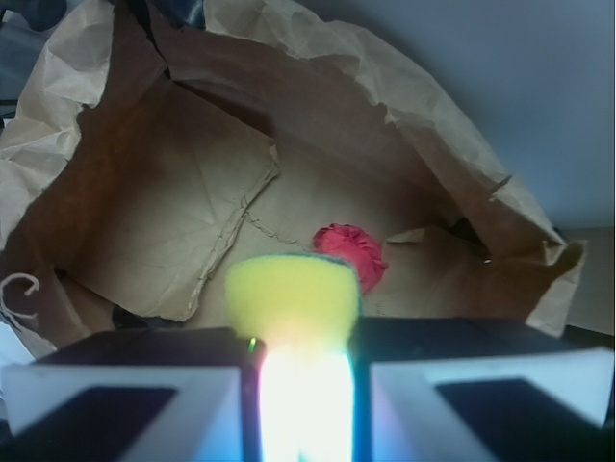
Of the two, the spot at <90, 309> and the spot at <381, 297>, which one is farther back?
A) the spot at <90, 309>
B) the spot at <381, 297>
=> B) the spot at <381, 297>
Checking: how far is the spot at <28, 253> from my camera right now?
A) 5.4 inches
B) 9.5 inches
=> A) 5.4 inches
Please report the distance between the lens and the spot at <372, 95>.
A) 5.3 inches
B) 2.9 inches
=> A) 5.3 inches
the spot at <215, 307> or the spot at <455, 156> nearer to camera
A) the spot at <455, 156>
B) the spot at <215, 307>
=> A) the spot at <455, 156>
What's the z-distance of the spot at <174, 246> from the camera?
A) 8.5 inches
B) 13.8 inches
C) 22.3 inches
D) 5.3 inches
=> A) 8.5 inches
